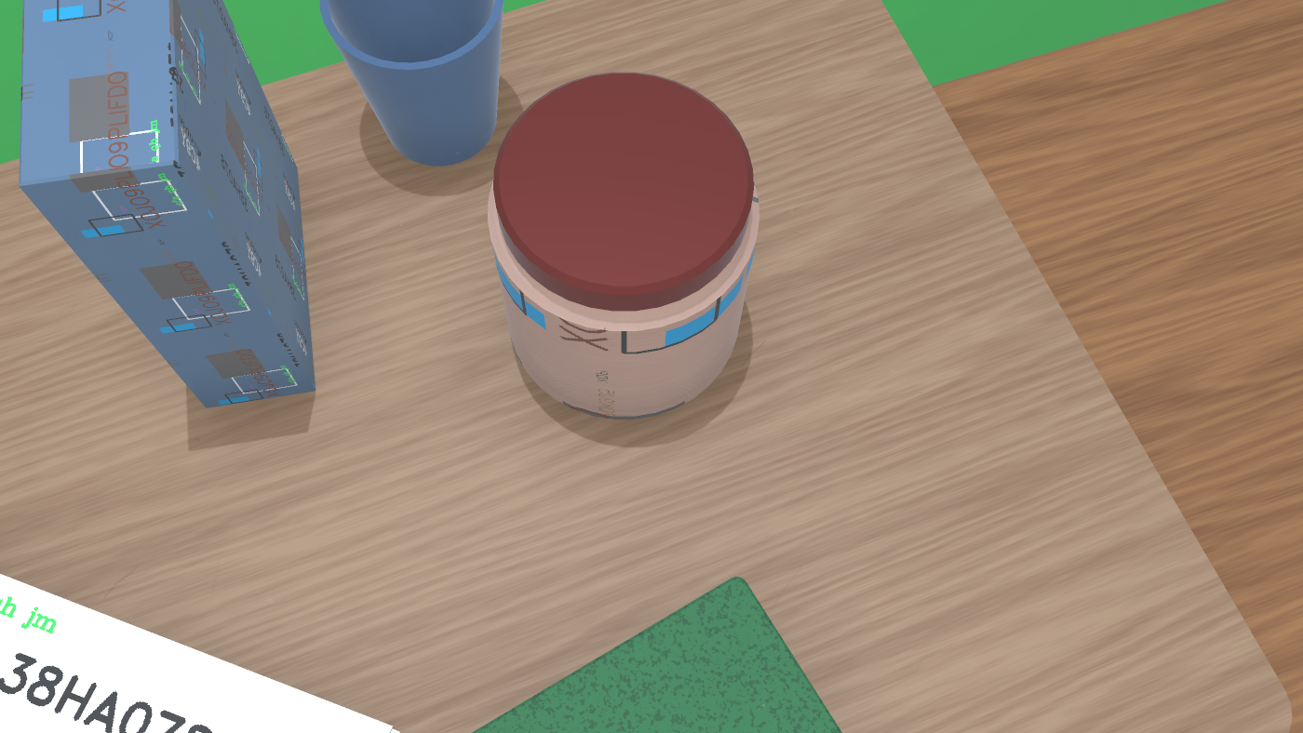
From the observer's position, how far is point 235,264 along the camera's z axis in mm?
370

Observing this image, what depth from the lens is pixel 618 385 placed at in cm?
42.4

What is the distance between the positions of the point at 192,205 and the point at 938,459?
272 millimetres

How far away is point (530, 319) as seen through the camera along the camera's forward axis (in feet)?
1.32

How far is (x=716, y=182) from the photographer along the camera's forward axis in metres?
0.38

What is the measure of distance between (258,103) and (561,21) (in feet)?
0.49

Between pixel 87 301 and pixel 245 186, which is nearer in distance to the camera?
pixel 245 186

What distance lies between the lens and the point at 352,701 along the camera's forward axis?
0.42 m

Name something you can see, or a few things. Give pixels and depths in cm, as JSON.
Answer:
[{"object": "cup", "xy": [431, 93], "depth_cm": 44.6}, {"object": "jar", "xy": [623, 242], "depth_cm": 37.4}]

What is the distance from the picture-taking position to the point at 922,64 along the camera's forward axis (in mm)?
1194

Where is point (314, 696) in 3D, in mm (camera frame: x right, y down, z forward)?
(-110, 108, 404)

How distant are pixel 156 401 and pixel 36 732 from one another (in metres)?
0.12

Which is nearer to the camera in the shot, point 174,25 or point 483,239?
point 174,25

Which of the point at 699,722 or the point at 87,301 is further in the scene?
the point at 87,301

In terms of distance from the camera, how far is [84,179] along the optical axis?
12.54 inches

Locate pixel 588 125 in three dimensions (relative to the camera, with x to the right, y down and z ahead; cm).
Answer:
(-2.0, -7.6, 39.1)

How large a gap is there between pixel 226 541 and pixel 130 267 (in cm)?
12.0

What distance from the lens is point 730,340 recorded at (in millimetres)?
445
